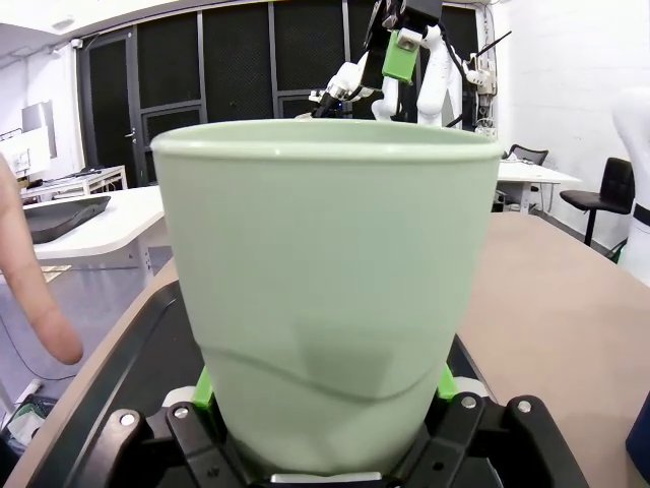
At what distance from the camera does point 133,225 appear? roughly 27.0 inches
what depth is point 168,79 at roughly 155.8 inches
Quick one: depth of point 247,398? roughly 3.2 inches
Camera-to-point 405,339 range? roughly 2.9 inches
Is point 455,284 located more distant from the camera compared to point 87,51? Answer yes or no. no
